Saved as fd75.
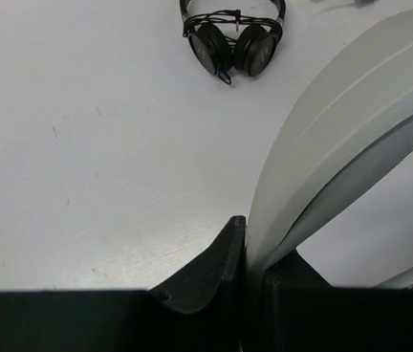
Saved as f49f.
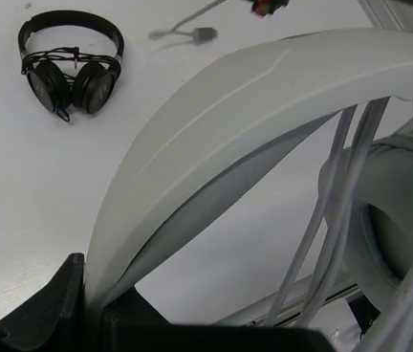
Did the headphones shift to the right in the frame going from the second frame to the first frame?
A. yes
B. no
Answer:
A. yes
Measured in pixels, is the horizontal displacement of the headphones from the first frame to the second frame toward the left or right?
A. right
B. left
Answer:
B. left
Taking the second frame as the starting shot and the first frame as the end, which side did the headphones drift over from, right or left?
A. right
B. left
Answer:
B. left
